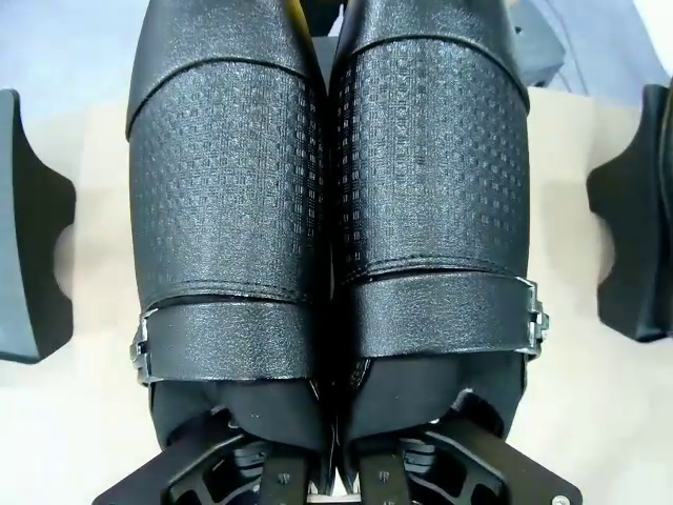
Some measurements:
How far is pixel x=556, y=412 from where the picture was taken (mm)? 335 millimeters.
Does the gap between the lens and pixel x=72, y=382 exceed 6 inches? Yes.
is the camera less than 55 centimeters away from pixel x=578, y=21 No.
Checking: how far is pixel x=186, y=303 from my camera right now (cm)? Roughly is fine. 9 centimeters.
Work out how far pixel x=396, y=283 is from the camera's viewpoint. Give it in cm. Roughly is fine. 9 centimeters.
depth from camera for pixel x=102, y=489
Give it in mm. 311 millimeters.
